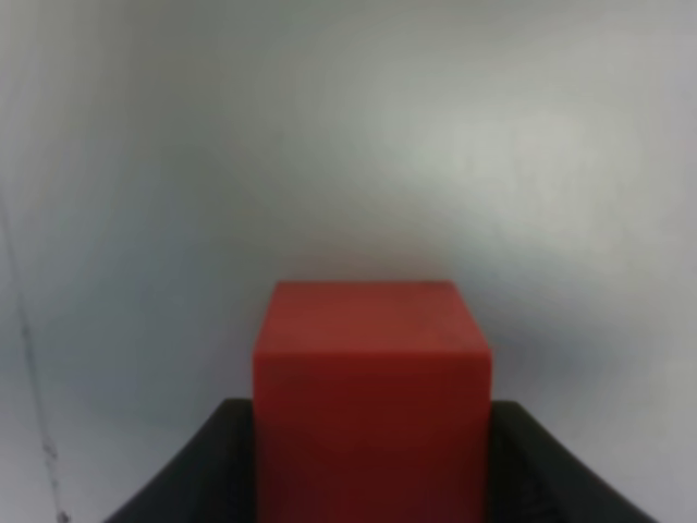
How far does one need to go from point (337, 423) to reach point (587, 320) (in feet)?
0.223

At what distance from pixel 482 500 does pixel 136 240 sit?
8.5 centimetres

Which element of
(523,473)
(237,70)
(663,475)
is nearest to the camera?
(523,473)

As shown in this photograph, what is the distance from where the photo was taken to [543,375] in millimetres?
150

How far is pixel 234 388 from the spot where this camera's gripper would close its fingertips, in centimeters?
4.0

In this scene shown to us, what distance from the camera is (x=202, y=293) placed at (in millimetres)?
143

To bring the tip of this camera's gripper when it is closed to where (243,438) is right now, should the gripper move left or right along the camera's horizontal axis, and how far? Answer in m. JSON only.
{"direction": "left", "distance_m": 0.022}

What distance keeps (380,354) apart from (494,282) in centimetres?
4.7

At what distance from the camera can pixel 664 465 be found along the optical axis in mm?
157

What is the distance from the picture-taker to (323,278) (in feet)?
0.471

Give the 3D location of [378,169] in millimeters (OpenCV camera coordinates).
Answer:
(5, -20, 136)

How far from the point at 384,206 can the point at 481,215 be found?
0.020 m

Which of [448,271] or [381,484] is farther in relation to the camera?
[448,271]

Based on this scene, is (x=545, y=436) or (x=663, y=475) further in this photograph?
(x=663, y=475)

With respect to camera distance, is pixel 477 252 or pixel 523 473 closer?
pixel 523 473

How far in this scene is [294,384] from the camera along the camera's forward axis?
106 millimetres

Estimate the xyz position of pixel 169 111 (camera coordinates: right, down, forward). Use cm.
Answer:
(-3.7, -3.0, 13.2)

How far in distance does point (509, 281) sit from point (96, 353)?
0.092m

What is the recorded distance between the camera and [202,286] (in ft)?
0.468

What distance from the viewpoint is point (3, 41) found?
0.418 ft

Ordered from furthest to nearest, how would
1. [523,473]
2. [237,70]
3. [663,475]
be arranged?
[663,475] > [237,70] > [523,473]

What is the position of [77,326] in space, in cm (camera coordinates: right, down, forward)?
(-6.0, 1.3, 14.5)

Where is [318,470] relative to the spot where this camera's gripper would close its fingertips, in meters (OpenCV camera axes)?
(-0.009, 0.003, -0.016)

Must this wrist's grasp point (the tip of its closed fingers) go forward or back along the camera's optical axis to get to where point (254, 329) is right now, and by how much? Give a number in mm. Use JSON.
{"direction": "forward", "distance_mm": 23}

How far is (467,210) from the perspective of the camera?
0.453 ft

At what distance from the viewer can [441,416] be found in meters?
0.107

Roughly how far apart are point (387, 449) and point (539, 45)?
81mm
